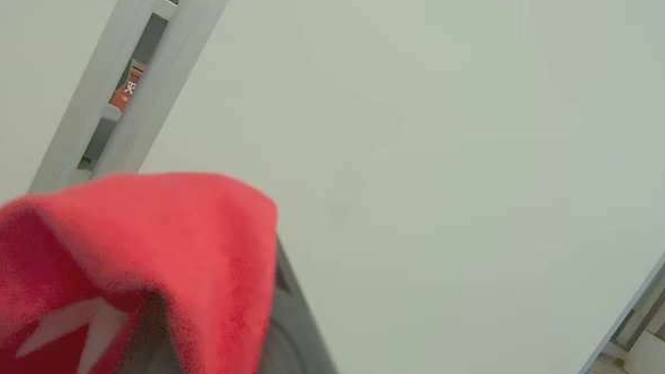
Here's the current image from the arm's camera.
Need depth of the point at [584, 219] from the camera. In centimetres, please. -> about 94.9 cm
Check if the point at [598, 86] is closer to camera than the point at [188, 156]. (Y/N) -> N
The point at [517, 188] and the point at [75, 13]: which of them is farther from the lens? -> the point at [517, 188]
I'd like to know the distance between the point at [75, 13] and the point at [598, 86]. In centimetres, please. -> about 68.7 cm
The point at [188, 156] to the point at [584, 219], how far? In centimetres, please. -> about 66.2 cm
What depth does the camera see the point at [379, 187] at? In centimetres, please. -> about 69.7 cm
